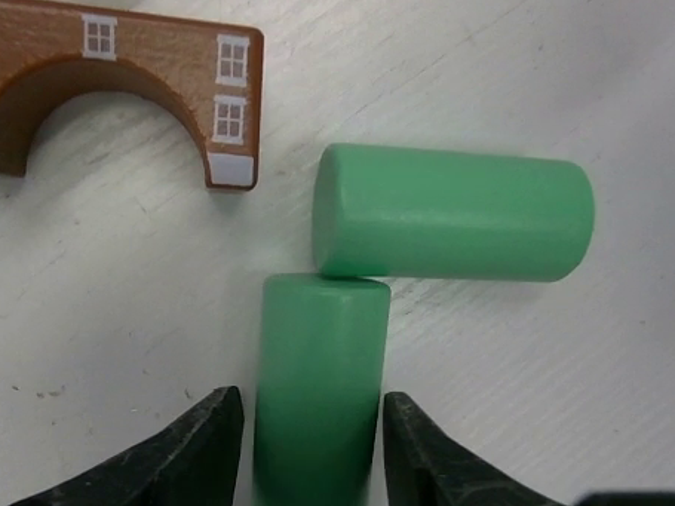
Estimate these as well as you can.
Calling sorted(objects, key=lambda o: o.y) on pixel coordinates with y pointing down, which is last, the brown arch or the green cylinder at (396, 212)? the green cylinder
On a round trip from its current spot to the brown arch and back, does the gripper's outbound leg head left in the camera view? yes
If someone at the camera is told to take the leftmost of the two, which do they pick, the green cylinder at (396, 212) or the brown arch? the brown arch
